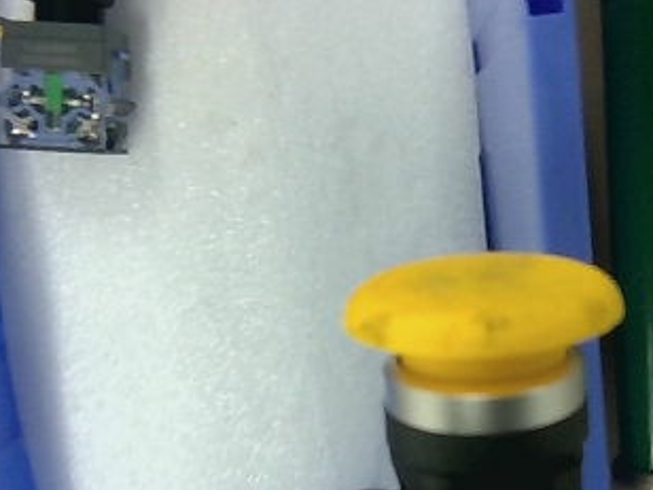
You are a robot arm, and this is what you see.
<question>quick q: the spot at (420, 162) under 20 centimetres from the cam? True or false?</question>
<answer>false</answer>
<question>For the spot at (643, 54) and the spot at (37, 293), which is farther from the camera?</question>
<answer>spot at (37, 293)</answer>
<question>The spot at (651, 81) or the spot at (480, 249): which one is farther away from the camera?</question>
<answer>spot at (480, 249)</answer>
